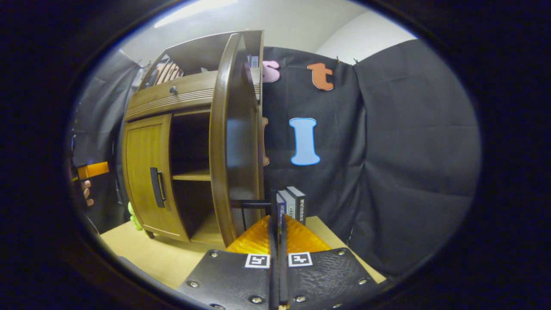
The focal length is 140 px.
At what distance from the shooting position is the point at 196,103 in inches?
10.80

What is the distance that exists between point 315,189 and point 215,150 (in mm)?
730

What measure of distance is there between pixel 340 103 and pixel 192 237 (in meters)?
1.122

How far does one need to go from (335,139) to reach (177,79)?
0.825 metres

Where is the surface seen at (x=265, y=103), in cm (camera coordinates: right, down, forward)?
(-6.0, -34.7, 71.7)

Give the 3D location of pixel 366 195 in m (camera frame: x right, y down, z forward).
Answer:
(0.601, 0.279, 0.746)

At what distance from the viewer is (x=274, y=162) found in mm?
717

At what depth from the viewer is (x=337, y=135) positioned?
29.79 inches

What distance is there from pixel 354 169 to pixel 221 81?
2.945ft

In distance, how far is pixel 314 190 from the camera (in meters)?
0.743

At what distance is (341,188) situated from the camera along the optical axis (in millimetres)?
772

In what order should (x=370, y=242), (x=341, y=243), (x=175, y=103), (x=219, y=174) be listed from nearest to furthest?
(x=219, y=174) → (x=175, y=103) → (x=341, y=243) → (x=370, y=242)

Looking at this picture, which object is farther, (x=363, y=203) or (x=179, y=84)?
(x=363, y=203)

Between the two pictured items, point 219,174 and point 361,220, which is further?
point 361,220

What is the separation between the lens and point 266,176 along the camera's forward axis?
0.711 meters

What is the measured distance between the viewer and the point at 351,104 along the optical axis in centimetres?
76.4

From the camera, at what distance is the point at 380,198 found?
0.630 meters

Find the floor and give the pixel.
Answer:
[150, 254]
